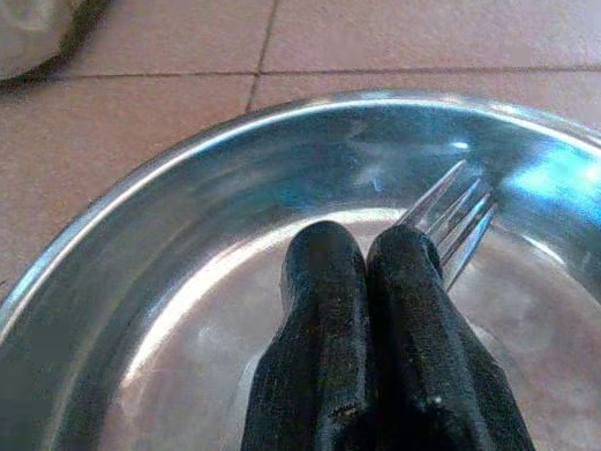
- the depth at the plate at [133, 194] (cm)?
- 13.4 cm
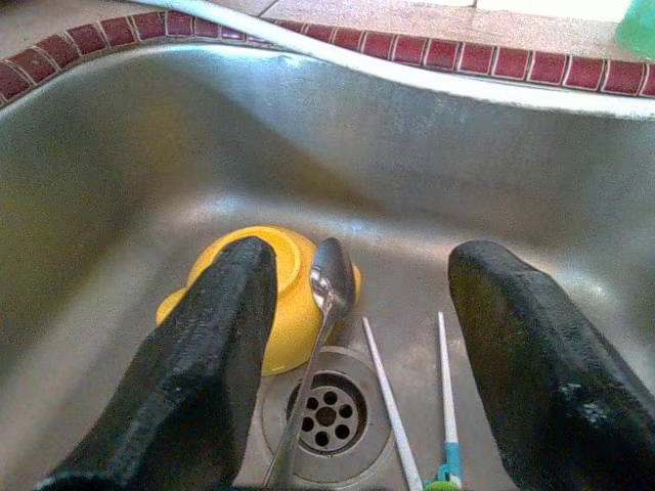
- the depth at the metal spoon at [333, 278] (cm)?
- 27.7 cm
